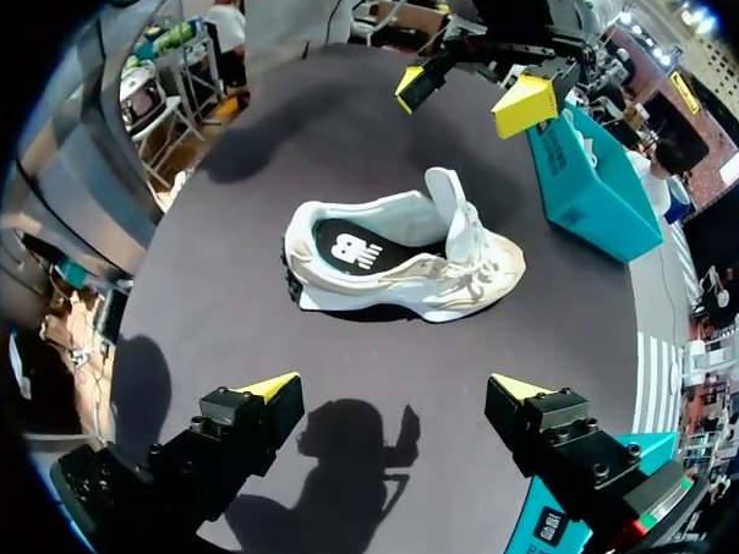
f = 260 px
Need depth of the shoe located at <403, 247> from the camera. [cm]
It's 29.0 cm away.

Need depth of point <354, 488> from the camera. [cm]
It's 22.1 cm away.

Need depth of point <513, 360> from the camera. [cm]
It's 29.5 cm away.

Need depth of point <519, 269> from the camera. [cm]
It's 27.6 cm away.

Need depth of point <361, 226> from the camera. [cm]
It's 26.5 cm away.

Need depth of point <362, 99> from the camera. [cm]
It's 45.7 cm away.

